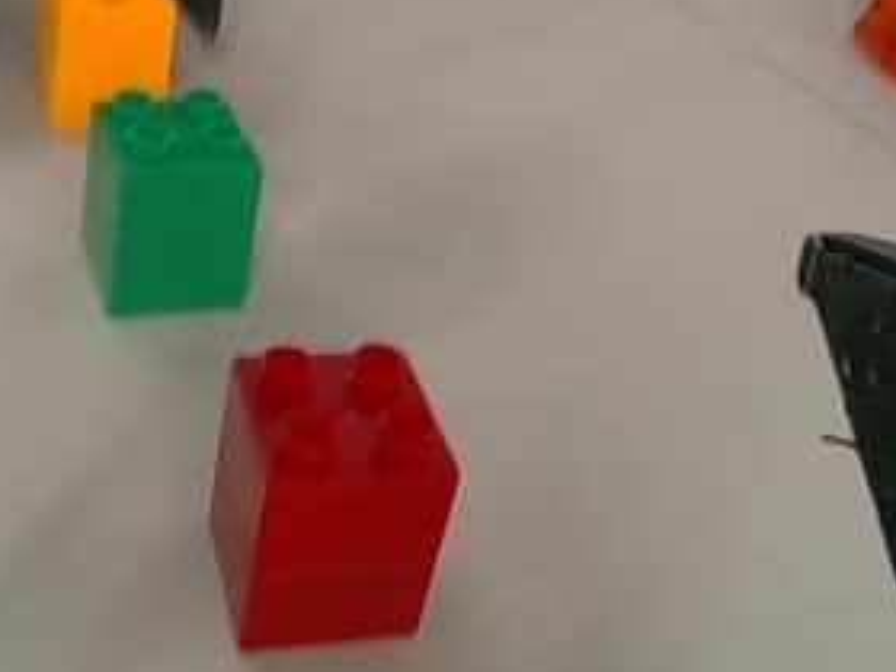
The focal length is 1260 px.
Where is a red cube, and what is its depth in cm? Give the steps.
Location: (334, 484)
Edges: (329, 354), (339, 642)
Size in pixels = sqrt((339 - 329)^2 + (642 - 354)^2) = 288 px
Physical size: about 4.8 cm
Depth = focal length * physical size / size in pixels = 1260 * 4.8 / 288 = 21.0 cm
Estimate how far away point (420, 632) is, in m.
0.216
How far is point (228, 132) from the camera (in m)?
0.277
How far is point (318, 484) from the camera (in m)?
0.191
